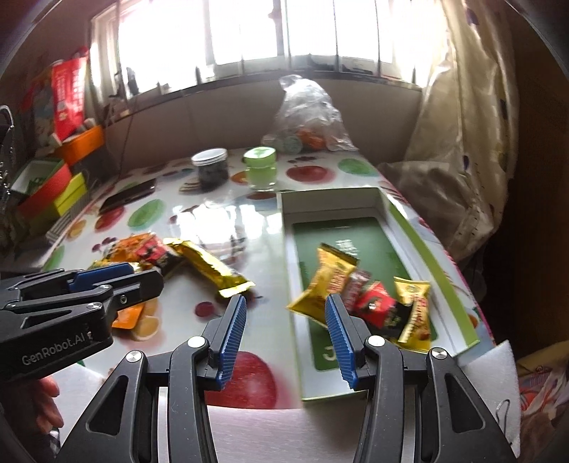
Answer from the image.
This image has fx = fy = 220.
Operator: Is the width of the green-lidded jar at (259, 160) smaller than 3.3 inches? True or false?
Robot: True.
Operator: Left or right: which way does the phone at (145, 188) travel to reach the green-lidded jar at (259, 160) in this shot?
Robot: right
